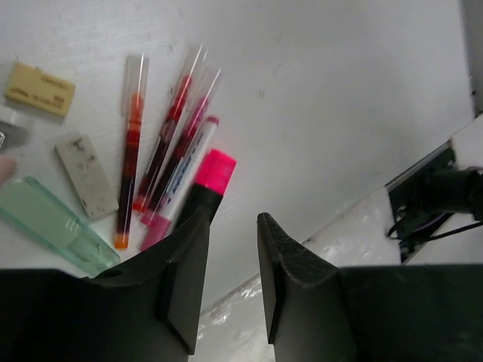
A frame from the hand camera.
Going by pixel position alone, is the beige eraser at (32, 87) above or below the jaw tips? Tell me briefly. The beige eraser at (32, 87) appears above the jaw tips in the frame.
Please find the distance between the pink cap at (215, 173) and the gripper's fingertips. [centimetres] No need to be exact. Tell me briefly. The pink cap at (215, 173) lies roughly 9 cm from the fingertips.
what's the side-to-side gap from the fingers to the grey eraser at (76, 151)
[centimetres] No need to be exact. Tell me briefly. Taken left-right from the claw, the grey eraser at (76, 151) is located 10 cm left.
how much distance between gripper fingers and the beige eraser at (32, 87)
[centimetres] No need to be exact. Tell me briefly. The beige eraser at (32, 87) is located 14 cm from the end effector's fingertips.
